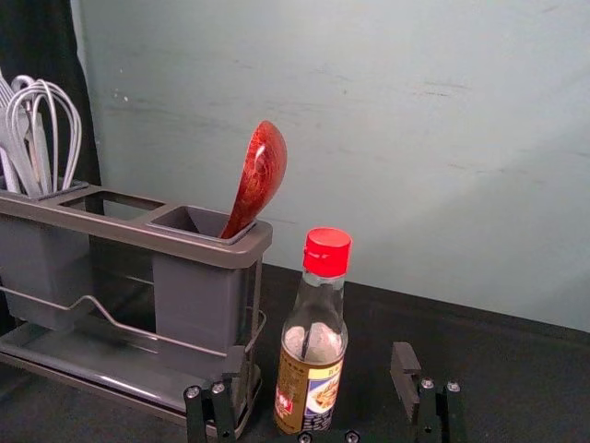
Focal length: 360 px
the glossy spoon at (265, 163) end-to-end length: 2.6 inches.
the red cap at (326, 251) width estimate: 1.1 inches.
